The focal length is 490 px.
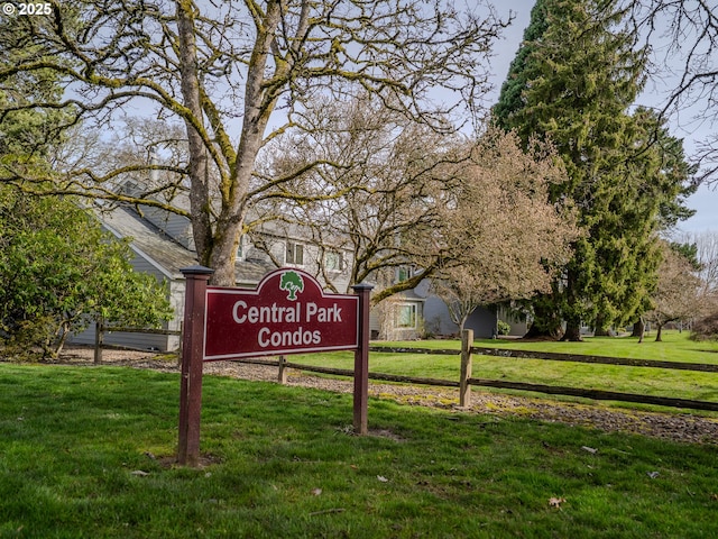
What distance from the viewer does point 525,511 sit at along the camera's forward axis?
379cm

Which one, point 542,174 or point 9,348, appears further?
point 542,174

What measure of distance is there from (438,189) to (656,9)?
24.9 feet

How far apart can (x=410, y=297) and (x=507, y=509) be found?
91.4 feet

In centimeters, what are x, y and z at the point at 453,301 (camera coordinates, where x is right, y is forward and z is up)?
(593, 3077, -200)

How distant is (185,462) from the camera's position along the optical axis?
4.48 m

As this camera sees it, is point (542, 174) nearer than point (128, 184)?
Yes

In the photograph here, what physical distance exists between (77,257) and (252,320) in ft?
34.5

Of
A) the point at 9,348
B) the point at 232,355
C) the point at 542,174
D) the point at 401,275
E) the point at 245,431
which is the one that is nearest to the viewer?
the point at 232,355

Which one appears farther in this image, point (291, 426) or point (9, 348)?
point (9, 348)

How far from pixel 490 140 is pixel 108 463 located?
19.8m

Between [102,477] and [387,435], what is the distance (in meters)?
3.26

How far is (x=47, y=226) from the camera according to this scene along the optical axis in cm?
1419

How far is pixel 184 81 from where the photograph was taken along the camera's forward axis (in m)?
10.8

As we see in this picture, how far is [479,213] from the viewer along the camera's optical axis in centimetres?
1345

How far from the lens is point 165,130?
21.3 meters

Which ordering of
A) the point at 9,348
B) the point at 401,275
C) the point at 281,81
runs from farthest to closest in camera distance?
the point at 401,275 → the point at 9,348 → the point at 281,81

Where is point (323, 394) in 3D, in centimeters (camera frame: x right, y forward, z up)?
(-64, 885, -225)

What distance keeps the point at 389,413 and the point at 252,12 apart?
9.00 m

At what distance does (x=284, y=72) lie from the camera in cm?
1105

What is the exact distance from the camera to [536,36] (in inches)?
1163

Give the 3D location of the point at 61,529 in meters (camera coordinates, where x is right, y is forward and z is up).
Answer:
(-1.87, 3.09, -1.63)

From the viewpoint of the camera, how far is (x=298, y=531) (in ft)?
10.7
